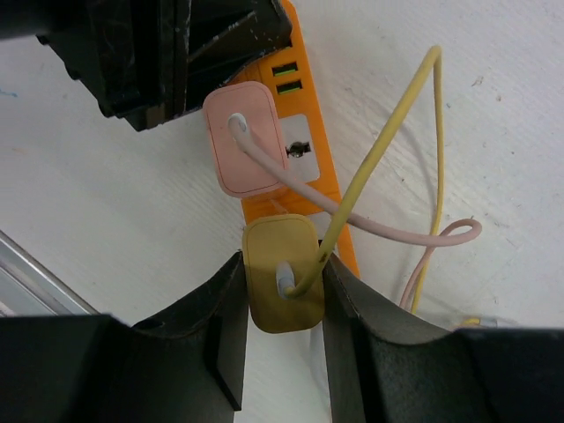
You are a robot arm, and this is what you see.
the point at <244, 170> camera depth - 0.125 m
camera depth of the point at <370, 180> - 0.207 m
viewer distance to the point at <182, 43> - 0.101 m
